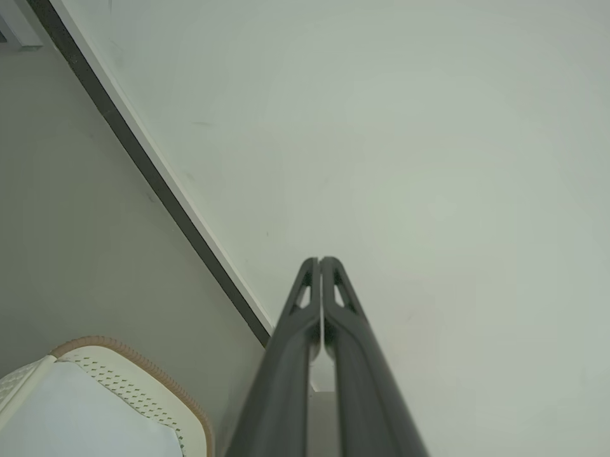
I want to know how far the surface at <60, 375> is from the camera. approx. 15.0 in
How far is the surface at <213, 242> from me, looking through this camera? approx. 30.3 in
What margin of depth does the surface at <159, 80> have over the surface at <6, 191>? approx. 6.4 in
